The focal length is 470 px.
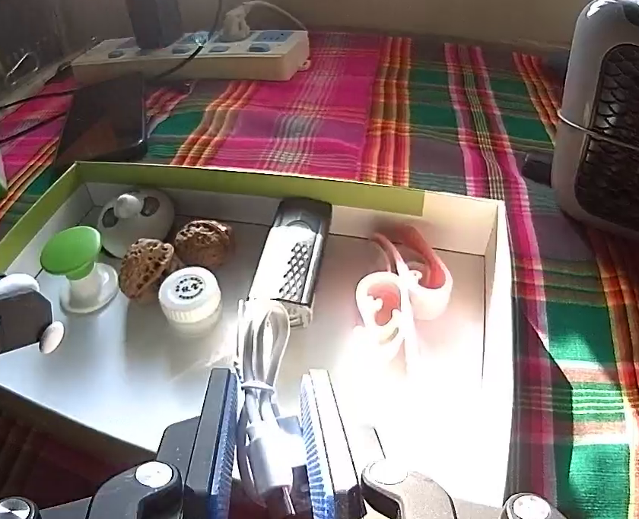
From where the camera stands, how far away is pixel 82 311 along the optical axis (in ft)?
0.69

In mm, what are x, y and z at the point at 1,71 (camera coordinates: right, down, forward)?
(-386, -239, 447)

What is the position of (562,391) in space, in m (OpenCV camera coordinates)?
(0.105, 0.055, 0.175)

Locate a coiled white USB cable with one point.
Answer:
(262, 403)

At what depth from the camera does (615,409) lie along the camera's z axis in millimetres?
165

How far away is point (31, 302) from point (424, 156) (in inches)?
9.69

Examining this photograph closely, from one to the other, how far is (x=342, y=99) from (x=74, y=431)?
0.31m

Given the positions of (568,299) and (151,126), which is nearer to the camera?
(568,299)

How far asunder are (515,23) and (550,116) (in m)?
0.18

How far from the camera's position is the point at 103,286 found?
220mm

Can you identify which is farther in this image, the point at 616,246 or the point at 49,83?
the point at 49,83

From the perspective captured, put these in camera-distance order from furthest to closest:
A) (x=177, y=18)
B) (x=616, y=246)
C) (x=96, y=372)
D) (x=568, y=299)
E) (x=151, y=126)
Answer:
(x=177, y=18) > (x=151, y=126) > (x=616, y=246) > (x=568, y=299) > (x=96, y=372)

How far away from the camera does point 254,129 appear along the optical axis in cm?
32.6

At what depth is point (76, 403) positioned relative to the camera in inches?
6.92

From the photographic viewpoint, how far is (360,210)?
8.99 inches

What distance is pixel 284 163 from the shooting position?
29.5 centimetres

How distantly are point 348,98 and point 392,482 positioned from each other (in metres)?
0.34

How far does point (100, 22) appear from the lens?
543 millimetres
